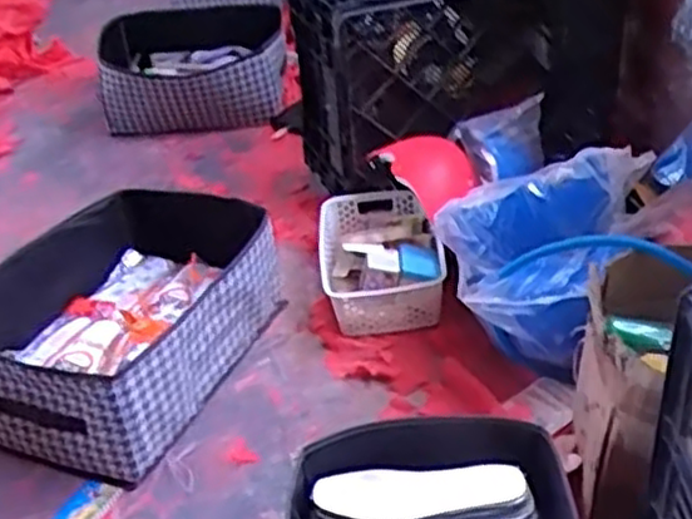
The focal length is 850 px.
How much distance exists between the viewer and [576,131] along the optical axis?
5.848ft

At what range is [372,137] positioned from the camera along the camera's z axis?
58.21 inches

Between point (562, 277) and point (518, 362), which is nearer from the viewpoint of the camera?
point (562, 277)

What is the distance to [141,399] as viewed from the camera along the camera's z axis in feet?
3.558

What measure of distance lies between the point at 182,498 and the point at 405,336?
1.358ft

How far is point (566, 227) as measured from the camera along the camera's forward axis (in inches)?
43.26

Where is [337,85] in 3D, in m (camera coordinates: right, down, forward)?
(-0.014, -0.300, 1.470)

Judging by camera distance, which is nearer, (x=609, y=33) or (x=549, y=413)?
(x=549, y=413)

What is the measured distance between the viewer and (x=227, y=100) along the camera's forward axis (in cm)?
186.7

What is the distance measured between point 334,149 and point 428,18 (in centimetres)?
29.6

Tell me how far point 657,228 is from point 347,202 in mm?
559

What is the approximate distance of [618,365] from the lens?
0.858 meters

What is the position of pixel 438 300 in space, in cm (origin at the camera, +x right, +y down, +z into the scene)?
(14.1, 6.2, 129.4)

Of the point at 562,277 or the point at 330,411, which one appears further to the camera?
the point at 330,411

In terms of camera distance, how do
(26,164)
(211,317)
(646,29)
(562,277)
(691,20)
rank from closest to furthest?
(562,277) → (211,317) → (691,20) → (646,29) → (26,164)

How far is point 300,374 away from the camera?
1276mm

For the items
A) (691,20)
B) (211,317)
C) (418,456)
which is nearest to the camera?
(418,456)

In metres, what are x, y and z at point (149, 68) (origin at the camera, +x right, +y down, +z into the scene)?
(-0.494, -0.483, 2.168)

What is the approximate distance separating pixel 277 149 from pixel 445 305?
0.720 meters

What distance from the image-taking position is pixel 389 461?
91.6 centimetres

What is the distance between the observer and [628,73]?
169.4 cm

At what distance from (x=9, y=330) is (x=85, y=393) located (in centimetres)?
44.4

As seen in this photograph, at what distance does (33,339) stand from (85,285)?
15.2cm
